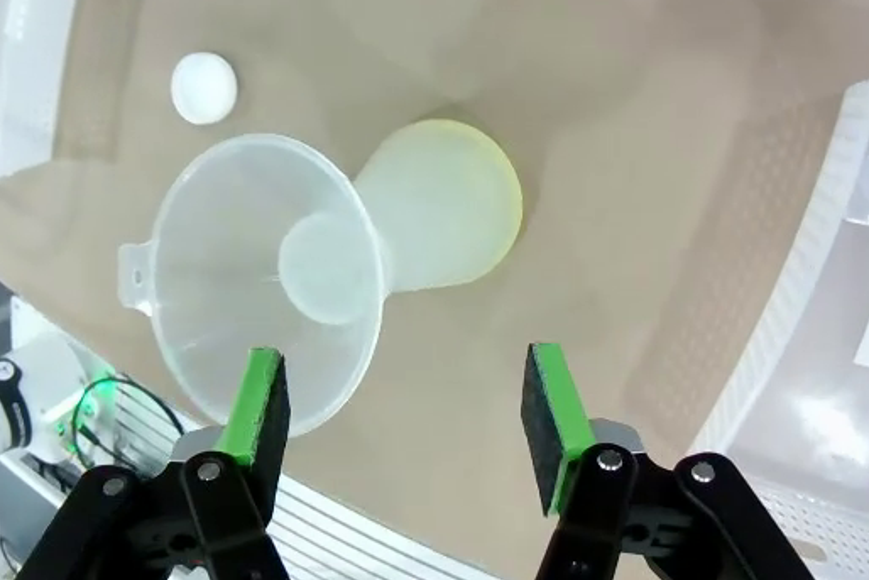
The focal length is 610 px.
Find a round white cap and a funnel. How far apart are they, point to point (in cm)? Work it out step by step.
Round white cap: at (203, 80), depth ≈ 43.8 cm
Funnel: at (271, 251), depth ≈ 24.6 cm
Difference across the image ≈ 14.6 cm
Depth difference = 43.8 - 24.6 = 19.2 cm
Total distance = √(difference across the image² + depth difference²) = √(14.6² + 19.2²) = 24.1 cm
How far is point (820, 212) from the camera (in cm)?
27.5
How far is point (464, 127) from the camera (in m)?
0.374
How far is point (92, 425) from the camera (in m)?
0.760
